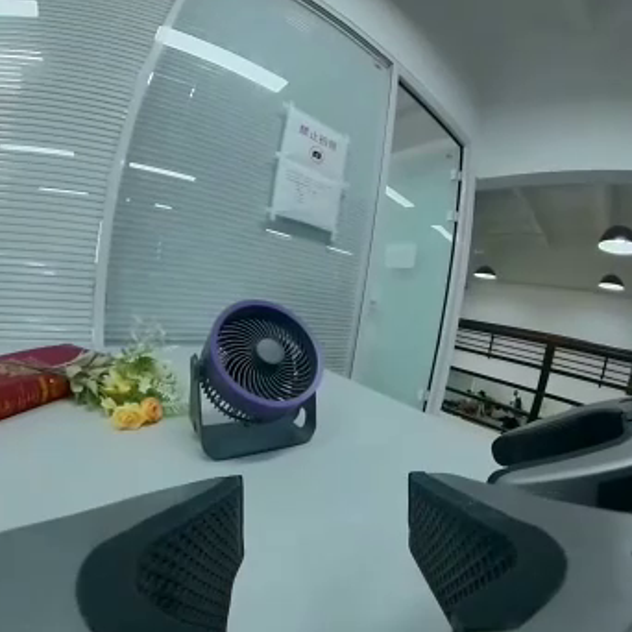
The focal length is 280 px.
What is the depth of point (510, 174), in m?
1.746
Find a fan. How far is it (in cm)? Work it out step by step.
Location: (257, 370)
Edges: (191, 380), (318, 380)
Span in the image = 318 - 191 = 127 px
True span ~ 15.7 cm
Distance = focal length * true span / span in the image = 280 * 15.7 / 127 = 34.6 cm
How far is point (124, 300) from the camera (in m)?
0.743
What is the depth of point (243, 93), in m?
0.797
